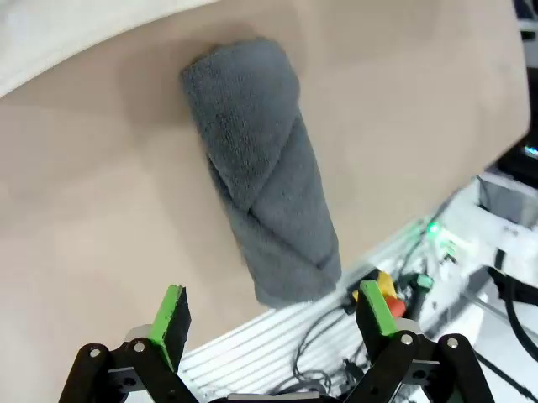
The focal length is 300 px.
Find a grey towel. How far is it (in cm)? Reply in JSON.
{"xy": [261, 168], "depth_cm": 19.8}
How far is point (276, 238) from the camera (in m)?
0.219
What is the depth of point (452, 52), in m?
0.323
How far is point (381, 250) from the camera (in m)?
0.577
